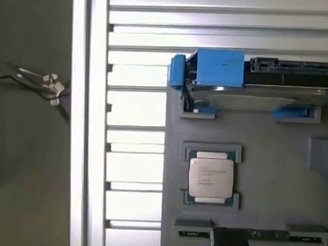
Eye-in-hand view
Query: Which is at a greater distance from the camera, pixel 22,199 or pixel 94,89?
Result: pixel 22,199
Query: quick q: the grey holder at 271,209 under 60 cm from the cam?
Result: yes
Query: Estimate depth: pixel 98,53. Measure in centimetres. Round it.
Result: 37
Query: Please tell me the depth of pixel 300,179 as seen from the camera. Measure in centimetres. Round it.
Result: 34
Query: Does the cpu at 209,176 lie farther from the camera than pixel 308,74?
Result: yes
